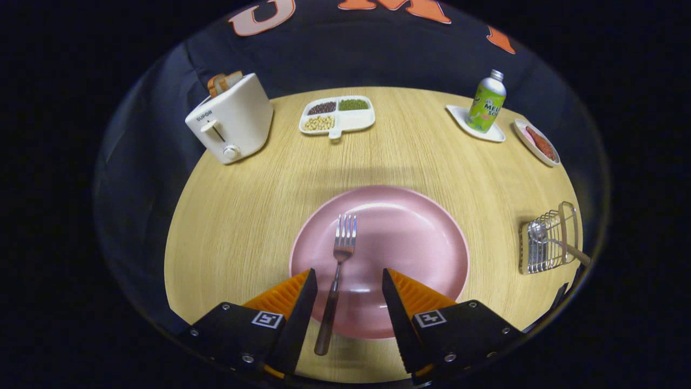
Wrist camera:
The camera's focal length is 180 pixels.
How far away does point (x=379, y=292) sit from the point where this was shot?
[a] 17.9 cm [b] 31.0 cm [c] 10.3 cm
a
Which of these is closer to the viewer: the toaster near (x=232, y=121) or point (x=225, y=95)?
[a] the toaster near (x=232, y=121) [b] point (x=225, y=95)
b
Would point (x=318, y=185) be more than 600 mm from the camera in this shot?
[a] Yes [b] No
b
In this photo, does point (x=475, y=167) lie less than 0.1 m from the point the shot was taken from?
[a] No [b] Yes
a
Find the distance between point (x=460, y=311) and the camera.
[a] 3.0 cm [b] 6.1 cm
b
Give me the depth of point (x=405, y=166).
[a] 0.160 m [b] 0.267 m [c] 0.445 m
b
